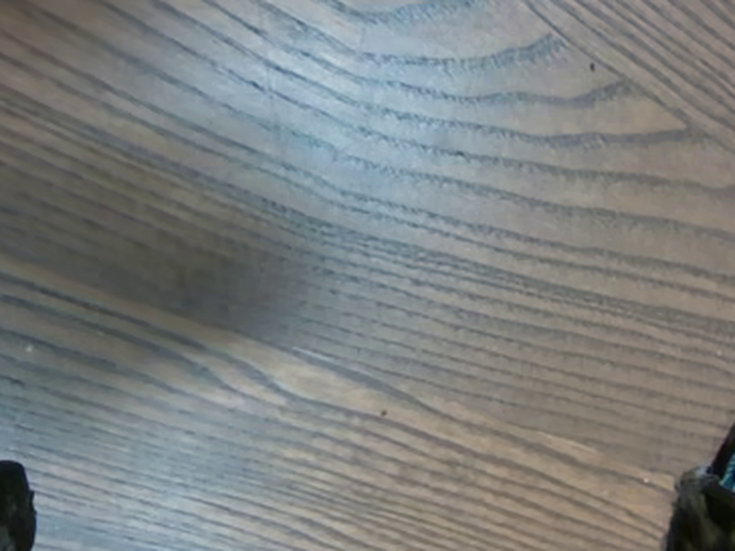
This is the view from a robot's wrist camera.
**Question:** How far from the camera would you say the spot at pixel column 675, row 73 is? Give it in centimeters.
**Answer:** 22.0 cm

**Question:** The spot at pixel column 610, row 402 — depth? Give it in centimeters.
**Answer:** 25.1 cm

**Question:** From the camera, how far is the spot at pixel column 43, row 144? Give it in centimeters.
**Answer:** 16.6 cm

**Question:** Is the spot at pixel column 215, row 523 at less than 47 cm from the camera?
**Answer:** yes

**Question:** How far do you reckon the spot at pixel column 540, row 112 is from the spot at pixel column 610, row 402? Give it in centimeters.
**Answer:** 11.5 cm

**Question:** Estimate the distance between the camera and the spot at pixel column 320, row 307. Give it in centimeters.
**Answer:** 20.3 cm

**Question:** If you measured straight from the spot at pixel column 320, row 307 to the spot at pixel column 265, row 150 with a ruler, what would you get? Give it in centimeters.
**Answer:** 5.1 cm

